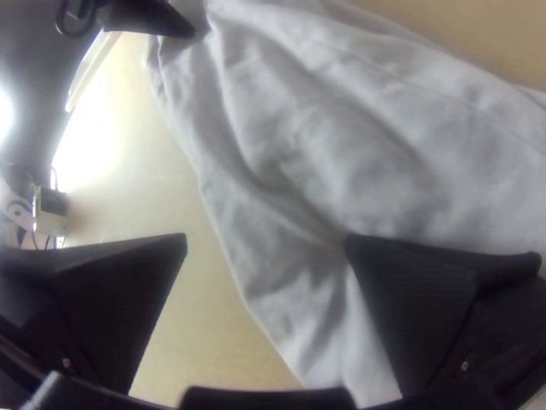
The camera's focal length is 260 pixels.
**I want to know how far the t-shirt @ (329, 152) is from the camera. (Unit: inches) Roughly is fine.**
4

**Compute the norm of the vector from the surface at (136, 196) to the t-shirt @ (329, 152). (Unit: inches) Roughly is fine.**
8

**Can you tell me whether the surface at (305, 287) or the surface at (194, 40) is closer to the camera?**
surface at (305, 287)

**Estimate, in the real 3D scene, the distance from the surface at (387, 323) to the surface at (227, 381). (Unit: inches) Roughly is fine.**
5

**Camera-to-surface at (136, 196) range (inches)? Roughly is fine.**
9

